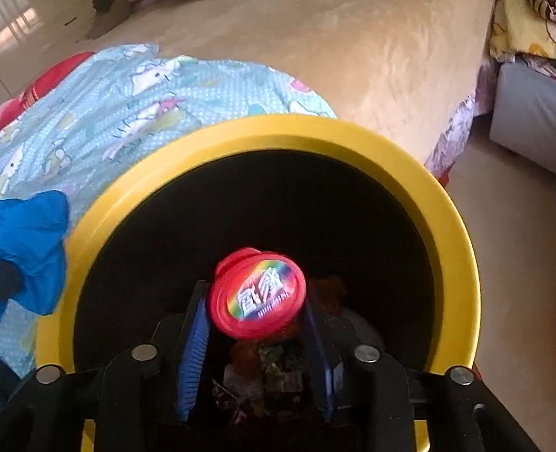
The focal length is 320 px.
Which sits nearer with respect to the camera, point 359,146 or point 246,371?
point 359,146

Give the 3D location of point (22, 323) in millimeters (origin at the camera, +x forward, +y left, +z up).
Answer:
(223, 236, -96)

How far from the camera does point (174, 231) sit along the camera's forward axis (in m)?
0.26

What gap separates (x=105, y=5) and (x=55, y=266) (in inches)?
67.33

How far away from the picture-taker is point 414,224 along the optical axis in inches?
6.78

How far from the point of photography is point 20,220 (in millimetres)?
116

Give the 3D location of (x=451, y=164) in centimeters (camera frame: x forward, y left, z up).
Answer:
(68.6, -41.9, 14.1)

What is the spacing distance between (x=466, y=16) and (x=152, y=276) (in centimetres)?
70.4

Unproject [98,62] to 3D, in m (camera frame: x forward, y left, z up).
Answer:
(0.566, 0.392, 0.358)

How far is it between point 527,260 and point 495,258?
84mm

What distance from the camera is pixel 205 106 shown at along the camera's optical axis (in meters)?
0.32

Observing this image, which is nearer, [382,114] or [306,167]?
[306,167]

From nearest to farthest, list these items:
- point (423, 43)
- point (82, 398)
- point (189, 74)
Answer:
1. point (82, 398)
2. point (189, 74)
3. point (423, 43)

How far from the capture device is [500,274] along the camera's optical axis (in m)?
0.54

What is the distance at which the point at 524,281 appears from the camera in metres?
0.51

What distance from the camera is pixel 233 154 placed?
0.25 meters

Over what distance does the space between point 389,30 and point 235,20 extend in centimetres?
33.6

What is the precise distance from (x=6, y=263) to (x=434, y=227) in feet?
0.69

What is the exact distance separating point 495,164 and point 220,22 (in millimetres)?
750

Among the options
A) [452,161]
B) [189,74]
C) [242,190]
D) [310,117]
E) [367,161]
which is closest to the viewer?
[367,161]

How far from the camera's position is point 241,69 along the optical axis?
0.36 meters

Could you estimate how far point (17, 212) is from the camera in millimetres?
117

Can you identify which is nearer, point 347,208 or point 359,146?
point 359,146
